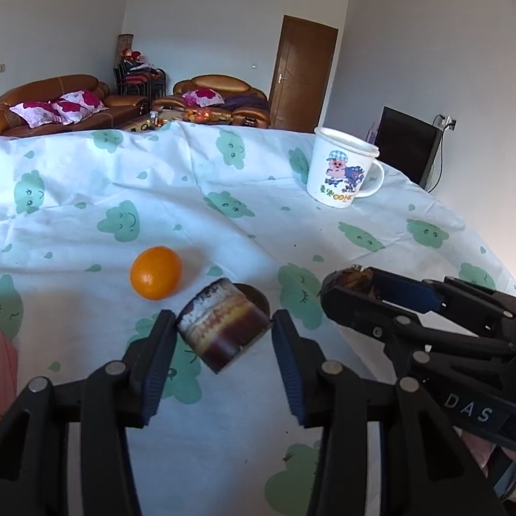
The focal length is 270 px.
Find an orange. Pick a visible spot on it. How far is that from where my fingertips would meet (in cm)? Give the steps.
Where the fingertips would meet: pixel (223, 319), depth ≈ 13.1 cm
Orange: pixel (156, 268), depth ≈ 18.1 cm
Ahead = object depth − fingertip depth = 18.1 − 13.1 = 5.0 cm
Right of the fingertips ≈ -4.6 cm
Down from the fingertips ≈ -2.2 cm
Straight-line distance = √(ahead² + right² + down²) = √(5.0² + (-4.6)² + (-2.2)²) = 7.1 cm
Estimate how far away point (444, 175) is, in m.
1.156
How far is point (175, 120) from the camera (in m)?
1.942
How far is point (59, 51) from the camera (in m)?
2.120
